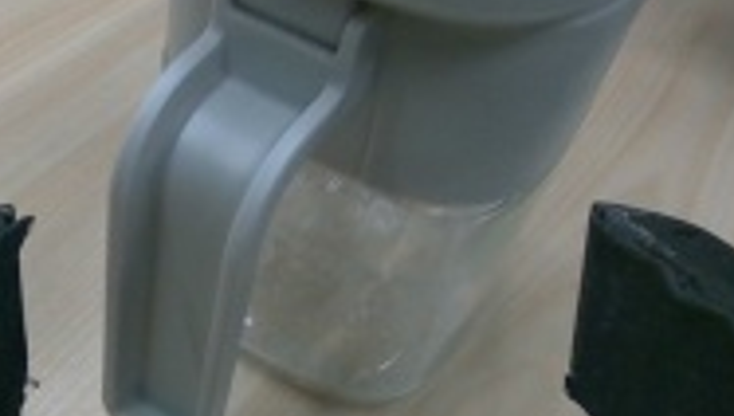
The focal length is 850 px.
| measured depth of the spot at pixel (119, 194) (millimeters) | 115 |
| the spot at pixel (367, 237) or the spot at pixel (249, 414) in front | spot at pixel (367, 237) |
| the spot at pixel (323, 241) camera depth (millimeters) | 152 |
